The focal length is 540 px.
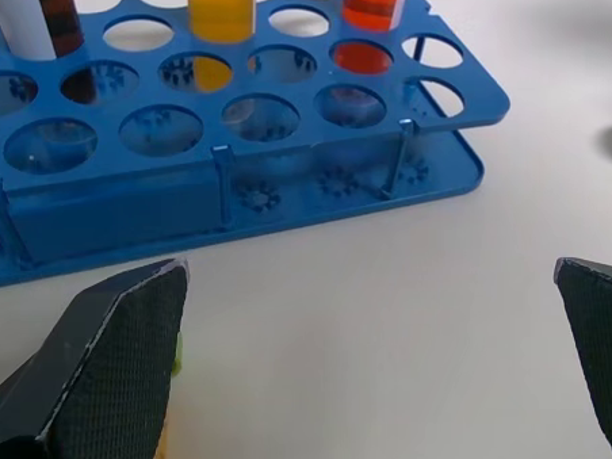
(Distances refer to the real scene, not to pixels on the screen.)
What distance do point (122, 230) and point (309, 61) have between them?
10.7cm

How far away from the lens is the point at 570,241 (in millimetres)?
228

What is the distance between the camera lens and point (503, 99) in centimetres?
21.8

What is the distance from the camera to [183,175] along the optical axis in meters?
0.19

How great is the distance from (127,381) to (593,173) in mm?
250

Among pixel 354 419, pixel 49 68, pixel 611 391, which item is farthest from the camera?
pixel 49 68

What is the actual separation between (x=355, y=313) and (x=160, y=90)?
0.11 m

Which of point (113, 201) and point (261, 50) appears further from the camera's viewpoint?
point (261, 50)

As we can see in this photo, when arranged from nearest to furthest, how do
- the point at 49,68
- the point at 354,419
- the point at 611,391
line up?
the point at 611,391
the point at 354,419
the point at 49,68

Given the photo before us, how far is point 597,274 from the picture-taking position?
0.09 metres

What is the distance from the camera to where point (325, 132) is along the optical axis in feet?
0.64

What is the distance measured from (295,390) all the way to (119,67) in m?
0.14

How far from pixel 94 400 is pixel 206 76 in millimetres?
185

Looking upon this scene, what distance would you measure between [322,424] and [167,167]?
97 millimetres

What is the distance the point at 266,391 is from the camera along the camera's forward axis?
174mm

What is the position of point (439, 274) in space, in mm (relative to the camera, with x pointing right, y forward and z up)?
(53, 212, -18)

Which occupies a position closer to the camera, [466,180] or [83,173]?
[83,173]

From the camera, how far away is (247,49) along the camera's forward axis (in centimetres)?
22.8

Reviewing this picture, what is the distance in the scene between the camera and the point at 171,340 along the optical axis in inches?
3.67

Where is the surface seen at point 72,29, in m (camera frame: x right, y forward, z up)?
(-0.091, 0.213, 0.079)

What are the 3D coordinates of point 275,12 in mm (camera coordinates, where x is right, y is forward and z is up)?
(-15, 266, 107)

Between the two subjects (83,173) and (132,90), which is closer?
(83,173)

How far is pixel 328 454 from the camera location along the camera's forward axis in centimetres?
16.3
